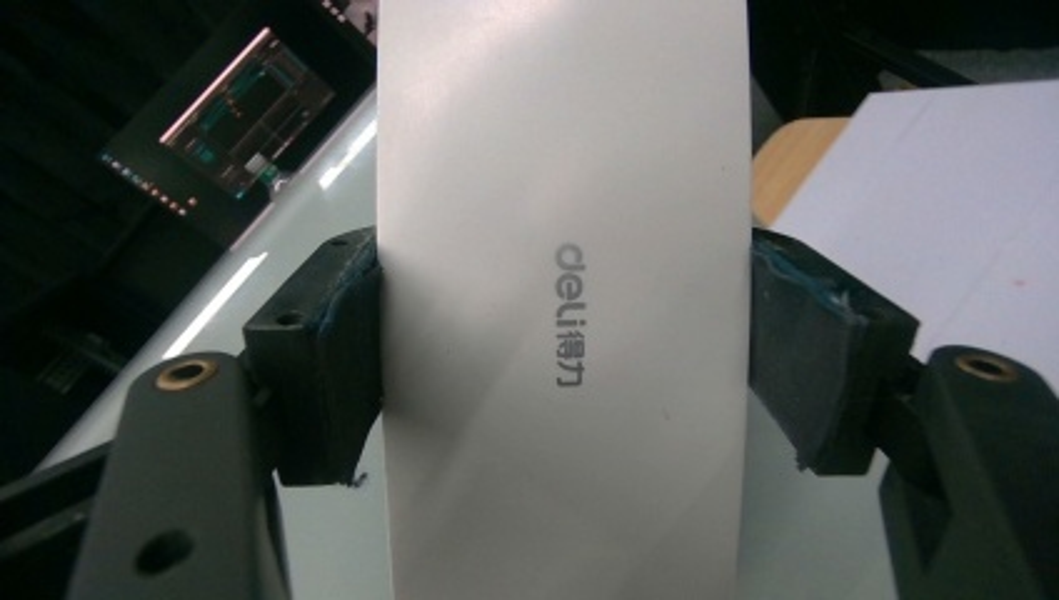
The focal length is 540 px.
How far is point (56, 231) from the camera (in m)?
1.51
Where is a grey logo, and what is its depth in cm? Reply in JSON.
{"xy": [570, 321], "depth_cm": 9.8}
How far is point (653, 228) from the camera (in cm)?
9.8
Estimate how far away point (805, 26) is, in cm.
116.3
